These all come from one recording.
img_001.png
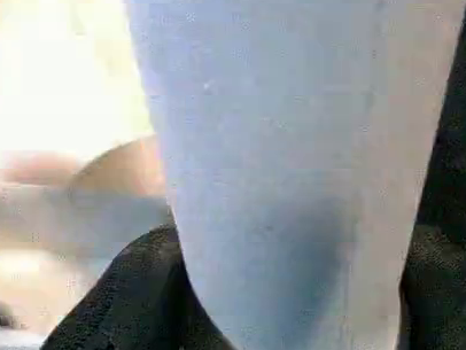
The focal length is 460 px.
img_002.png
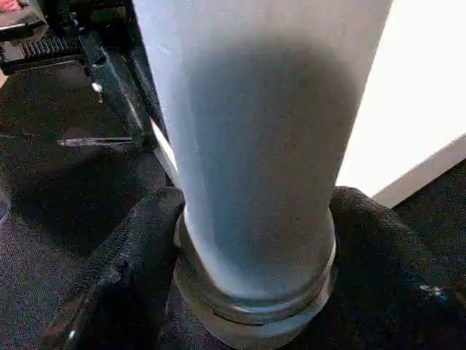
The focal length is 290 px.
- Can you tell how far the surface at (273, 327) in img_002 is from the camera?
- I'd estimate 0.088 m.
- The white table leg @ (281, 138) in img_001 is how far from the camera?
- About 0.052 m from the camera.
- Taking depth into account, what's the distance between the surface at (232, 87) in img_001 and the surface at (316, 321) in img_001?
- ~0.038 m
